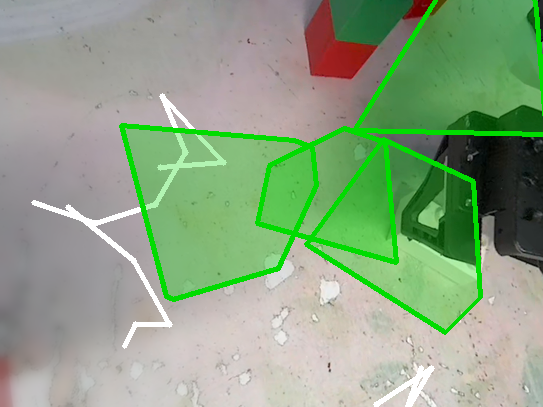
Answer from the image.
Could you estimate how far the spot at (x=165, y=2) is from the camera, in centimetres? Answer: 31.7 centimetres
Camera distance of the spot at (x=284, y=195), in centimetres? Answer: 30.6 centimetres
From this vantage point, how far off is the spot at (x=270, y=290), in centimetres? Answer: 28.5 centimetres
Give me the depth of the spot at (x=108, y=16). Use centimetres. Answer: 30.3 centimetres
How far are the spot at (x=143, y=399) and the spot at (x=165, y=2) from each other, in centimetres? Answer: 22.0 centimetres
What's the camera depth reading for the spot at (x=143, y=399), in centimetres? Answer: 25.0 centimetres
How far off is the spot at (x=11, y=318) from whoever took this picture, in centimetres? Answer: 24.4 centimetres
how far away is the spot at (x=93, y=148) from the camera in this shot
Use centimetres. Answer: 27.9 centimetres
